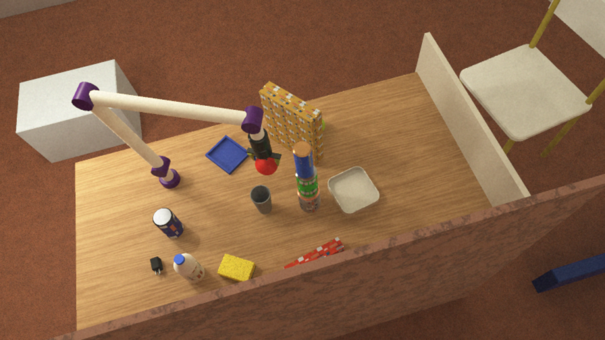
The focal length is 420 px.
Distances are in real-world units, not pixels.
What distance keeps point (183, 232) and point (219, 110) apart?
527mm

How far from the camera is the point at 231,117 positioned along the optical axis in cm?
112.6

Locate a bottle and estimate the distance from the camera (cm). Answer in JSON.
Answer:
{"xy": [188, 268], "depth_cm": 125.2}

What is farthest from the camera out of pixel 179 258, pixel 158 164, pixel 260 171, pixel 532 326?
pixel 532 326

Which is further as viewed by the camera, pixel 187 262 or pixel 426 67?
pixel 426 67

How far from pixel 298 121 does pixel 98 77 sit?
1.51 metres

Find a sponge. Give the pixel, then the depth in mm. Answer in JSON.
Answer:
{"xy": [236, 268], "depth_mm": 1332}

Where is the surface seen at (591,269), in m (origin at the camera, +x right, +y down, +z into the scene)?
(1.207, 0.415, 1.734)

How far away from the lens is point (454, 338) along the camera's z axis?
1.83m

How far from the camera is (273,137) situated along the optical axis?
5.176 ft

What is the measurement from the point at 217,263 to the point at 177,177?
1.170 feet

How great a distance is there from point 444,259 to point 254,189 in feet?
2.07

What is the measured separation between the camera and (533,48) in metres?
2.00

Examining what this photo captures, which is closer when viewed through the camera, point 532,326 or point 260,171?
point 260,171

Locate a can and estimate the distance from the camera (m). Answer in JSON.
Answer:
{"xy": [168, 222], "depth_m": 1.334}

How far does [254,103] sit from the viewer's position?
254.1 centimetres

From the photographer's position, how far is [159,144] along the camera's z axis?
1629 mm

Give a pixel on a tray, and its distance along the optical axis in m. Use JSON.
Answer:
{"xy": [227, 154], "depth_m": 1.581}

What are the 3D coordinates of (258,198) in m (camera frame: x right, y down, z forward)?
(-0.151, 0.099, 1.440)

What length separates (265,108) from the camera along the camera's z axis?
1432 mm

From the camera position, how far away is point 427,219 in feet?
4.61
